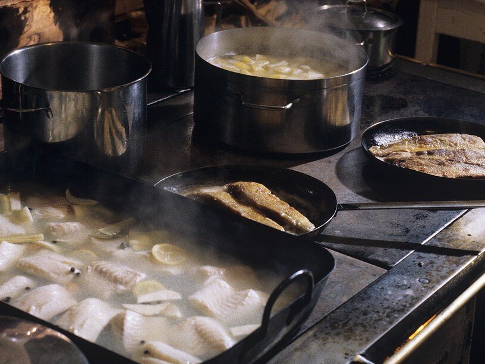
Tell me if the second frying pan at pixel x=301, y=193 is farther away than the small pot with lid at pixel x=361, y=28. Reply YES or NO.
NO.
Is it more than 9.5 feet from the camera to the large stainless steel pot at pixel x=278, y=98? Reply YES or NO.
NO.
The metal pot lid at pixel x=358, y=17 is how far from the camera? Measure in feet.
Roughly 7.5 feet.
